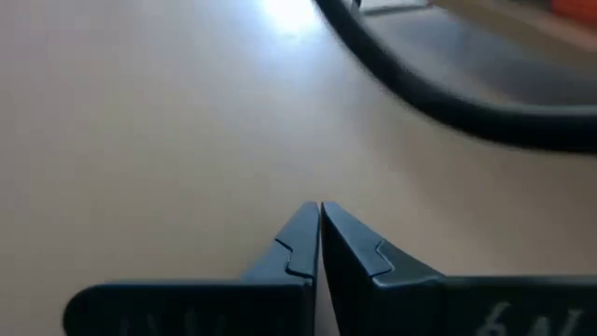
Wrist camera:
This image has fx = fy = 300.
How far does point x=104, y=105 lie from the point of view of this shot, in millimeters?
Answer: ~169mm.
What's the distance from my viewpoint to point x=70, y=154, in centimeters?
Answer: ~14.2cm.
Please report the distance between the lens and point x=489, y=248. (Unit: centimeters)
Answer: ~12.3cm.
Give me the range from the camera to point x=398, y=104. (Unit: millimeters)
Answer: ~192mm.
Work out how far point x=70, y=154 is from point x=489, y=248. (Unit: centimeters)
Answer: ~19.1cm.
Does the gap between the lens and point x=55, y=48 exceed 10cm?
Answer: Yes.
